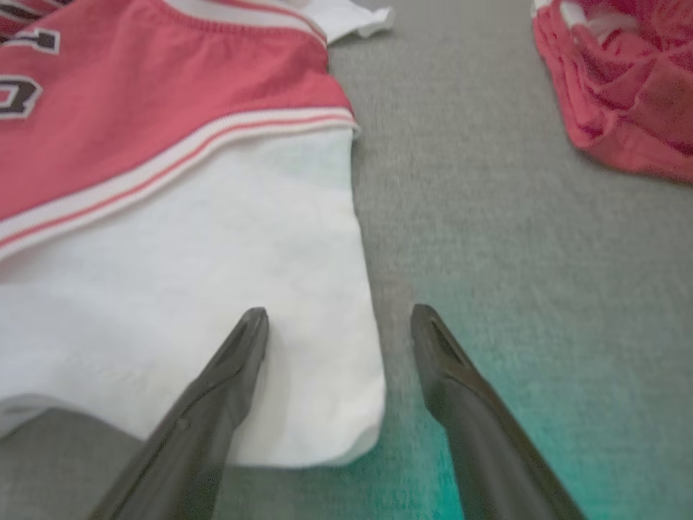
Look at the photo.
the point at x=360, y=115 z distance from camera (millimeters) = 160
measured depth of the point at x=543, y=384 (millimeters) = 95
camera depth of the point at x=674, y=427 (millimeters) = 89
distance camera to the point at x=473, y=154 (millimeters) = 144
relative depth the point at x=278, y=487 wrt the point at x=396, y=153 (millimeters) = -62
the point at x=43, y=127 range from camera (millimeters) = 153
